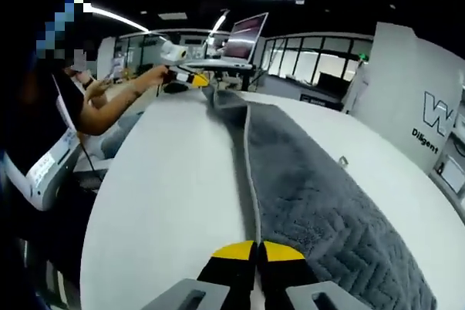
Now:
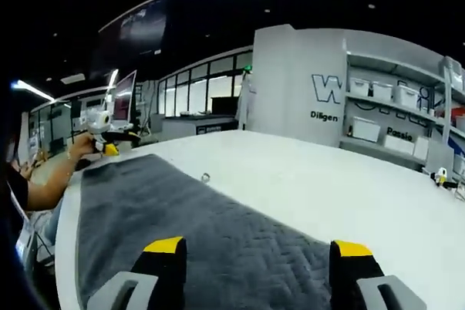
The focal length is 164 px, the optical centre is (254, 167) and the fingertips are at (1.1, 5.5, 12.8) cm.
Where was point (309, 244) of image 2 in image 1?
[424, 285]
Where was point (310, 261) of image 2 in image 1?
[421, 301]
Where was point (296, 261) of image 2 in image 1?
[416, 299]
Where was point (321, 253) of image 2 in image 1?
[427, 299]
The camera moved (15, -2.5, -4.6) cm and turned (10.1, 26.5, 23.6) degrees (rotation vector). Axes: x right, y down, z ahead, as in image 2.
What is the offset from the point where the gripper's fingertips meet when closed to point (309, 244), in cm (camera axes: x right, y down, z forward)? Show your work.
Same point in image 1: (424, 285)
Lens distortion: too large to triangulate
Depth ≈ 21.0 cm
Right of the camera ≈ 8.0 cm
Down from the camera ≈ 11.2 cm
Offset = (right, down, depth) - fingertips = (8.0, 11.2, 21.0) - (1.1, 5.5, 12.8) = (6.9, 5.7, 8.2) cm
If I closed now, would that point be between the fingertips? no
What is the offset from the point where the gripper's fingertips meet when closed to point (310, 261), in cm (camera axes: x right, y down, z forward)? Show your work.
Same point in image 1: (421, 301)
Lens distortion: too large to triangulate
Depth ≈ 17.9 cm
Right of the camera ≈ 7.3 cm
Down from the camera ≈ 12.2 cm
Offset = (right, down, depth) - fingertips = (7.3, 12.2, 17.9) - (1.1, 5.5, 12.8) = (6.2, 6.7, 5.1) cm
If I closed now, would that point be between the fingertips? no
